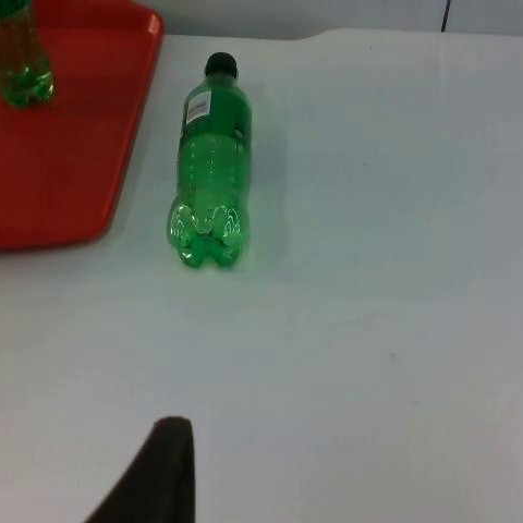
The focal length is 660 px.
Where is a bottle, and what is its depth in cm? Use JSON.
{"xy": [207, 222], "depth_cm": 47.9}
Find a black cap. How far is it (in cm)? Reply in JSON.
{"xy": [221, 62], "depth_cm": 61.4}
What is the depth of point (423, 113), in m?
0.62
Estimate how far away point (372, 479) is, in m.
0.40
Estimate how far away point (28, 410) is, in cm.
44.1
